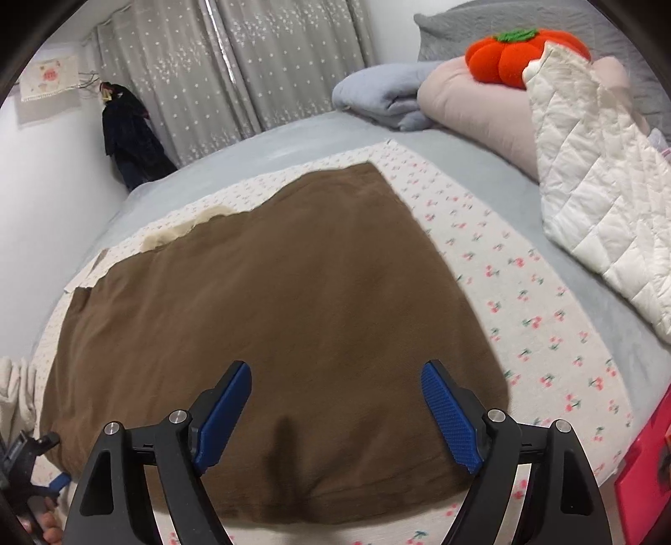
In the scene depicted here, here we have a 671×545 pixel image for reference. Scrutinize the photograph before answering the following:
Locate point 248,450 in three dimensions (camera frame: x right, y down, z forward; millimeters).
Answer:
(-58, 101, 137)

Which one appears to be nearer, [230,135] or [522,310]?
[522,310]

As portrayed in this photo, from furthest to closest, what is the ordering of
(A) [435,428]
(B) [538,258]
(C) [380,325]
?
1. (B) [538,258]
2. (C) [380,325]
3. (A) [435,428]

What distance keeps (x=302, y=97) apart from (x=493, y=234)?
2.220 m

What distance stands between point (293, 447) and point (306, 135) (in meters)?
1.031

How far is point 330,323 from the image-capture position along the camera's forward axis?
18.5cm

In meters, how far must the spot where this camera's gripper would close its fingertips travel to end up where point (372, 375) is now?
0.034

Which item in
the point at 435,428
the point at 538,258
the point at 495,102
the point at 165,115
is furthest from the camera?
the point at 165,115

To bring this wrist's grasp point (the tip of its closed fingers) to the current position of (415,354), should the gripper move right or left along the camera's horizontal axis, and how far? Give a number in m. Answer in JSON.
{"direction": "right", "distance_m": 0.047}

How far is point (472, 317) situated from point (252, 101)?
2.339m

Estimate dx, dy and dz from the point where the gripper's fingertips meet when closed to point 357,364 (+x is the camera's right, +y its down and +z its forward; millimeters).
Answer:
(11, 9, 31)

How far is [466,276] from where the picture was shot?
0.756ft

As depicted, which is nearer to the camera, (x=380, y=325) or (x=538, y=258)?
(x=380, y=325)

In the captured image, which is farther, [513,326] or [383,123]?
[383,123]

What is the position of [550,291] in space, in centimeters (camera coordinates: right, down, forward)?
(20.9, -0.1, 19.1)

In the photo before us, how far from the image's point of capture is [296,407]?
15.1 cm

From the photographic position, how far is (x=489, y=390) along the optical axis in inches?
4.88

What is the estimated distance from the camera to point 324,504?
0.106 meters

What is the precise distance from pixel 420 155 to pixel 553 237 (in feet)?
1.161

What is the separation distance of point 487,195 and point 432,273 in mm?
252

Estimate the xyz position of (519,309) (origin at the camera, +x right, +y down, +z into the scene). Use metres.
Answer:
(0.162, 0.015, 0.190)

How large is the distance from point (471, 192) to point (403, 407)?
1.130 feet

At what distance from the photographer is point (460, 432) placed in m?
0.070

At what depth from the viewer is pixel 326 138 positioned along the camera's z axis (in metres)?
0.765

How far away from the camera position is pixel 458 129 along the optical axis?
0.507 meters

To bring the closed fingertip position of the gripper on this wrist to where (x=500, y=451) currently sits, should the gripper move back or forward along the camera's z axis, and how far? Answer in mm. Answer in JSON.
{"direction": "back", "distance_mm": 77}

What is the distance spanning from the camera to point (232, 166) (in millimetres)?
818
